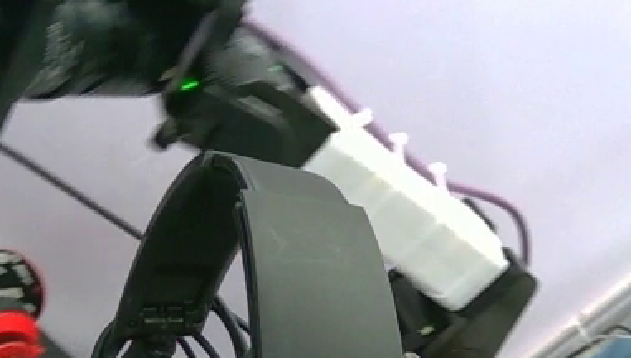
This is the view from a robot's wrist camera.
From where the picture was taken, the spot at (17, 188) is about 80 centimetres away.
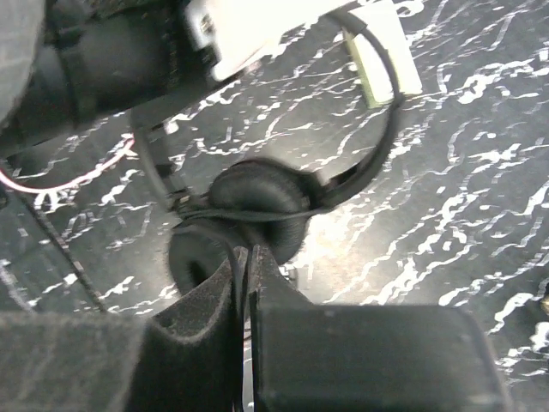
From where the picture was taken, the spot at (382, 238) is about 46 centimetres away.
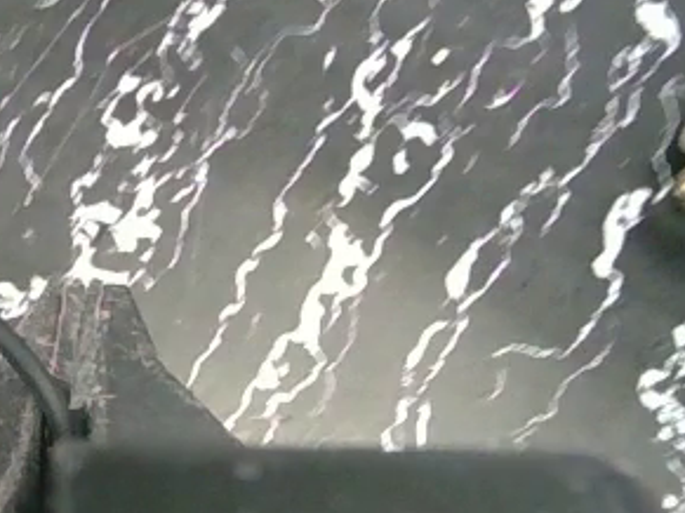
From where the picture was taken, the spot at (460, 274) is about 52 centimetres away.
